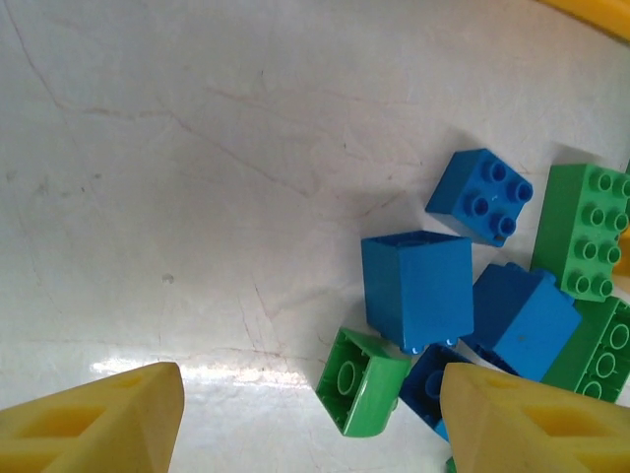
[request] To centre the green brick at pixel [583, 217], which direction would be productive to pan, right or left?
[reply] right
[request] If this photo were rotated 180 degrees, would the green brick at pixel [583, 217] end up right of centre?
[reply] no
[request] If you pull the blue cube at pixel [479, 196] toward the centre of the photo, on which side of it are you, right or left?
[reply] left
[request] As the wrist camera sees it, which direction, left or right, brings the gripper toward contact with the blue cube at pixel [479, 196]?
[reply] right
